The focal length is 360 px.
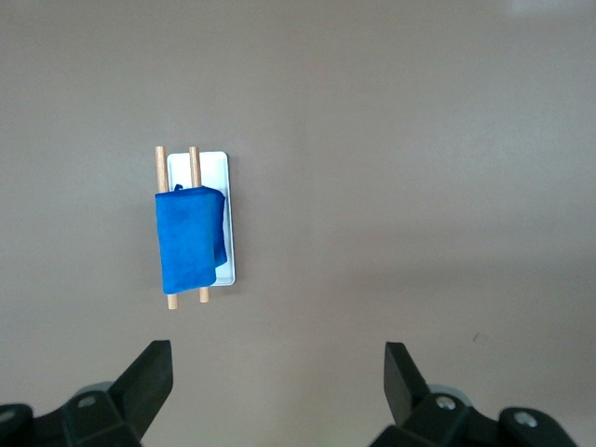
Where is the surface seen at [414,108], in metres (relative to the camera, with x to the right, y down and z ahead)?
(0.202, -0.211, 0.636)

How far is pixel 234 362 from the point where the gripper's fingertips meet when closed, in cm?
55.5

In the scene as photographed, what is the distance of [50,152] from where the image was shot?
63.8 centimetres

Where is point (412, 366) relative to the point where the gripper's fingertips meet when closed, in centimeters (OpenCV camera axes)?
(4.9, -1.4, -3.8)

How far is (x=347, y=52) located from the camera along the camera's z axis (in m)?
0.628

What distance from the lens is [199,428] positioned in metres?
0.683

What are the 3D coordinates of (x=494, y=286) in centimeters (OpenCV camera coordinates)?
(36.0, 10.9, 66.5)

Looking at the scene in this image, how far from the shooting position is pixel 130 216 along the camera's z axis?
2.130ft

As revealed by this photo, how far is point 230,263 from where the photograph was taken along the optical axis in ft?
2.135

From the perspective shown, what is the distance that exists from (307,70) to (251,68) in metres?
0.098

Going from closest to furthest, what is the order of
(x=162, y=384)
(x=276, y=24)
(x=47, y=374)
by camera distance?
(x=162, y=384) → (x=276, y=24) → (x=47, y=374)

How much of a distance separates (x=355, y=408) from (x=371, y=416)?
1.38 inches

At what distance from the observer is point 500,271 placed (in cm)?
66.2

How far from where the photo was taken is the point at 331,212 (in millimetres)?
651

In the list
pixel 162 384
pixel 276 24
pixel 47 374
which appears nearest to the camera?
pixel 162 384

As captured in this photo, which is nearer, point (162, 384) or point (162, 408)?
point (162, 384)

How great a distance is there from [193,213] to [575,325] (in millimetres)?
718

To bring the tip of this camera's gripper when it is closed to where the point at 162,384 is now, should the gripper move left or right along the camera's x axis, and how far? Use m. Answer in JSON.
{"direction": "left", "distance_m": 0.045}

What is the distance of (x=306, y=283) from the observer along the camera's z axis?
662 mm

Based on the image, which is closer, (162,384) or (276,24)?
(162,384)

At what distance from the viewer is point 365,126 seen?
0.638m

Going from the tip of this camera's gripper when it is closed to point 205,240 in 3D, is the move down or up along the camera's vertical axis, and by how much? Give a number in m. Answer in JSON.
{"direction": "up", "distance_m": 0.042}

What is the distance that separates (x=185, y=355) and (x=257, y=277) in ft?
0.661

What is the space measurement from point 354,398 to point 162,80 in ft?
2.223

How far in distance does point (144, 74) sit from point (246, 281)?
1.340 ft

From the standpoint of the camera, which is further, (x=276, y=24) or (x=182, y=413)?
(x=182, y=413)

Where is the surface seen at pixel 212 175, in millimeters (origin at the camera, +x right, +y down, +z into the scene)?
(-156, -92, 637)
